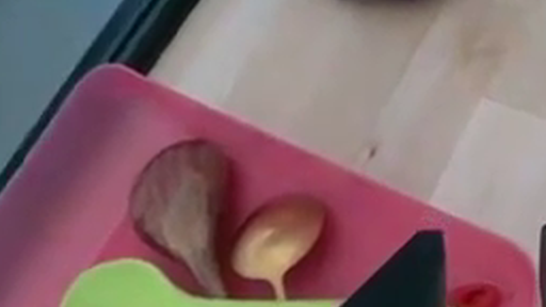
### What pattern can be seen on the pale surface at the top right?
Light wood grain with a dark knot

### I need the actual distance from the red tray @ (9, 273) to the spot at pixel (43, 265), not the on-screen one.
About 1.7 cm

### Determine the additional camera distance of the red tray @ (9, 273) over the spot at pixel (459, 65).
About 6.0 cm

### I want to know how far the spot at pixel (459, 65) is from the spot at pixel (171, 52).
About 19.4 cm

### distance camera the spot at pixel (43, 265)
About 42.0 cm

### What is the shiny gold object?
It is a spoon.

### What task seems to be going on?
The gripper seems to be picking up or placing items in the pink-red tray.

